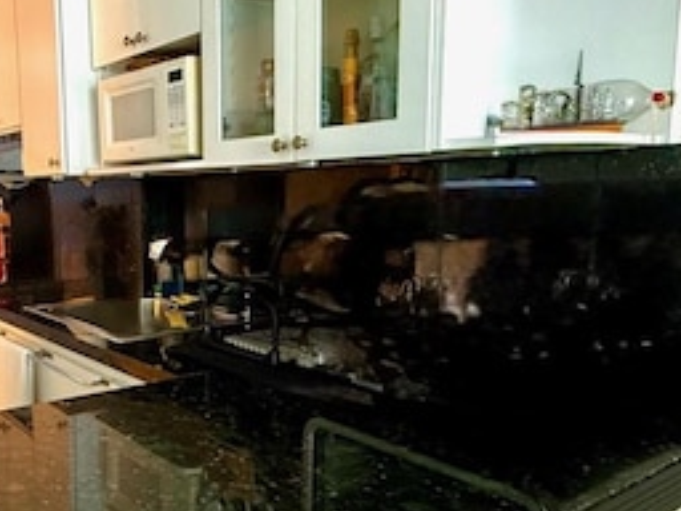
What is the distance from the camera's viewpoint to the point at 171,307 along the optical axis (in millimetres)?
2171

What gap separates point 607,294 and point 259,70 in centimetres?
89

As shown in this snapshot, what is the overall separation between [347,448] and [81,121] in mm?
1499

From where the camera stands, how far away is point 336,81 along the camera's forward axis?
1.51 metres

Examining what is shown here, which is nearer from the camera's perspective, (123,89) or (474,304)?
(474,304)

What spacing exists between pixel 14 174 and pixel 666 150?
220 centimetres

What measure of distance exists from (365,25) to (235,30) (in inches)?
15.3

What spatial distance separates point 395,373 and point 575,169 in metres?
0.55

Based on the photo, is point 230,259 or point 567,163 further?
point 230,259

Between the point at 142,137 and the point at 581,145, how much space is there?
1.11 m

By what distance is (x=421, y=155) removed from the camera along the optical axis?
1.45 m

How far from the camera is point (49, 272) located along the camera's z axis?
2.85 m

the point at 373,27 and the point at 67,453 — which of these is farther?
the point at 373,27

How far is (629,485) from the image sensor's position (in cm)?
104

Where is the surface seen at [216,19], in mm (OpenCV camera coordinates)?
(-315, -567, 1690)

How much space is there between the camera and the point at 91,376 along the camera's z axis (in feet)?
5.81

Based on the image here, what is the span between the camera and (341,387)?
1498 millimetres

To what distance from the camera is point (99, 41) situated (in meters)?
2.08

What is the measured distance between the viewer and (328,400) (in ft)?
4.62

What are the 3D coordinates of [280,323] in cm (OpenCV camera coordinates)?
(-17, 18, 181)

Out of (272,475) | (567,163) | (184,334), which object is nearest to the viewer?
(272,475)

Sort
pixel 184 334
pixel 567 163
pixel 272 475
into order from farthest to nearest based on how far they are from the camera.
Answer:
pixel 184 334
pixel 567 163
pixel 272 475

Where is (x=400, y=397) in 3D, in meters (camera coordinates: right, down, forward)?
(0.10, 0.29, 1.48)
